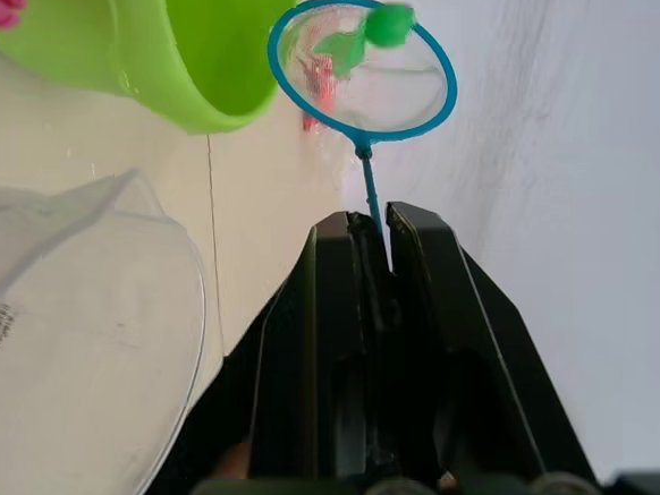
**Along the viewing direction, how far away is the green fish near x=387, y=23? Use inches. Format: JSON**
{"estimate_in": 6.8}

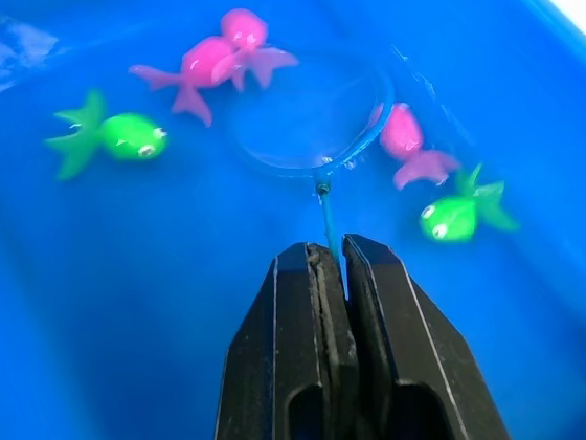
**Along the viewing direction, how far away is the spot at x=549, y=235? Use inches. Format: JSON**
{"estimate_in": 5.6}

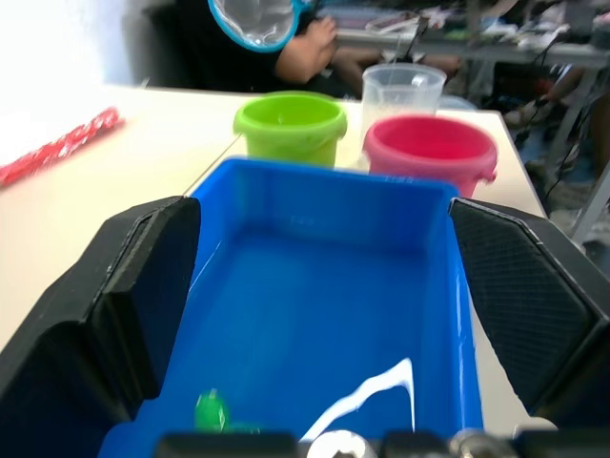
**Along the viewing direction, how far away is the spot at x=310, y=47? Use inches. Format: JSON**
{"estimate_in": 40.6}

